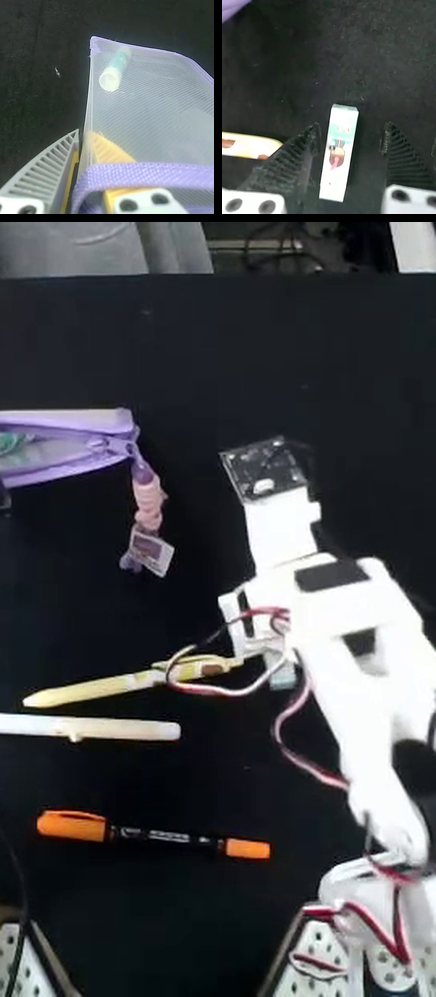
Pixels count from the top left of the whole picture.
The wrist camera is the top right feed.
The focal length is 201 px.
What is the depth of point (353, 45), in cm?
13.4
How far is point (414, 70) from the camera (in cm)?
13.4
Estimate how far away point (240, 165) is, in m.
0.150
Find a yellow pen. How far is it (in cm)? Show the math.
Position in the image: (240, 144)
Endpoints: (237, 156), (240, 133)
Span in pixels = √((240 − 237)² + (156 − 133)²) = 23 px
Physical span ≈ 1.5 cm
Depth = focal length × physical span / span in pixels = 201 × 1.5 / 23 = 13.1 cm
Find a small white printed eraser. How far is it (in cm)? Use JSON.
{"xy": [338, 151], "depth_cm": 13.4}
